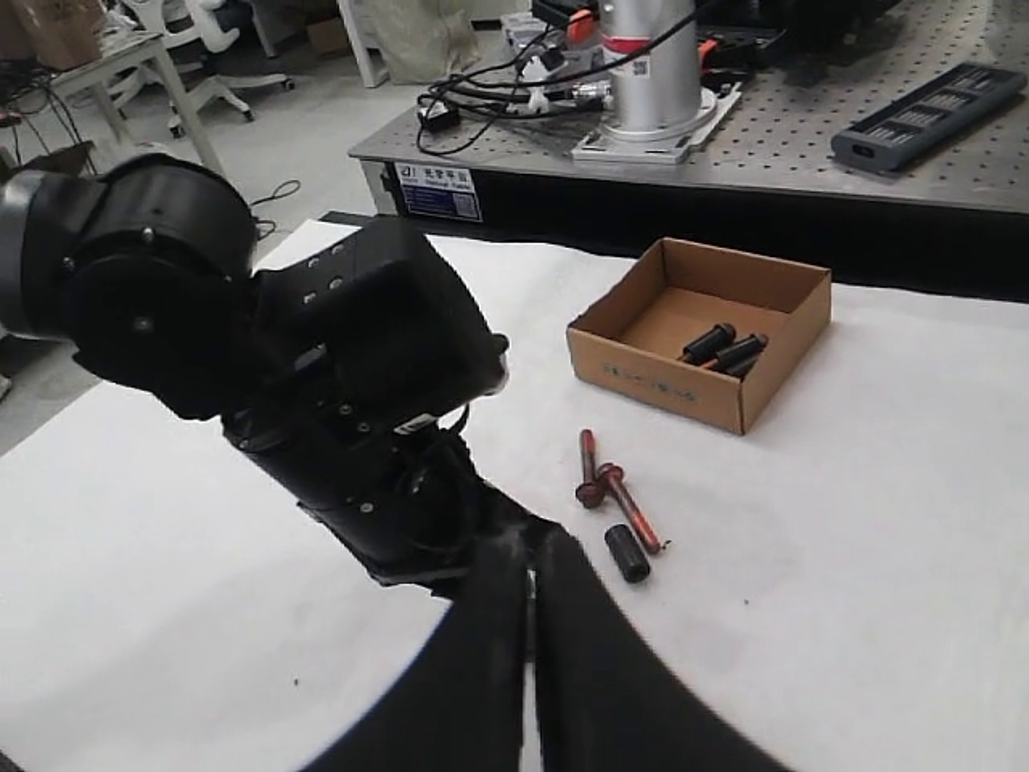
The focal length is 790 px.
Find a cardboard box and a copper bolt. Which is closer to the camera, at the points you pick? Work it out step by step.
Cardboard box: pixel (684, 288), depth ≈ 69.9 cm
Copper bolt: pixel (608, 473), depth ≈ 53.5 cm
Compare the depths: 53.5 < 69.9
Answer: copper bolt
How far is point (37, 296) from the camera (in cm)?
27.5
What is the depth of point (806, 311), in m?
0.59
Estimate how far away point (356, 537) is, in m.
0.36
